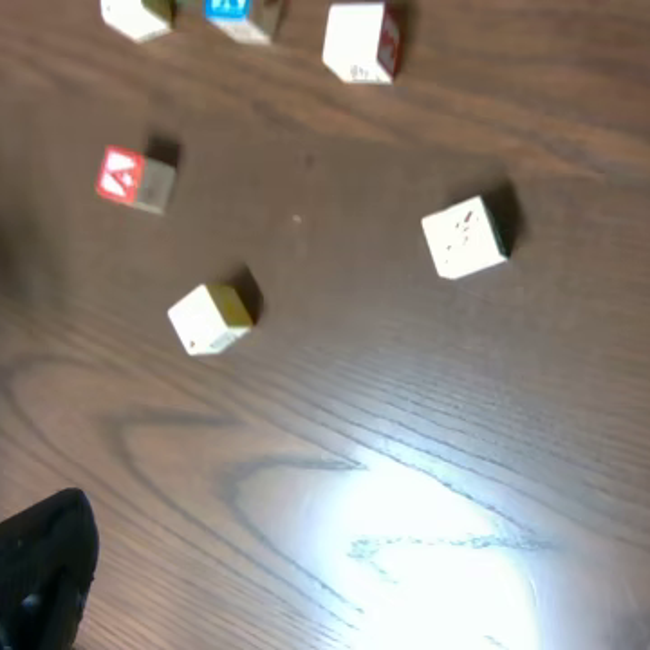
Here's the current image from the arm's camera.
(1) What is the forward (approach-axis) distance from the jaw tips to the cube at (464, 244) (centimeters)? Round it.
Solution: Something like 20 cm.
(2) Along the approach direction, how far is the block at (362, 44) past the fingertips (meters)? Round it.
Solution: 0.25 m ahead.
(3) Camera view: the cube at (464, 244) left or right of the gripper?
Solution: The answer is right.
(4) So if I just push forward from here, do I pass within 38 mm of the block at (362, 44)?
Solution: No
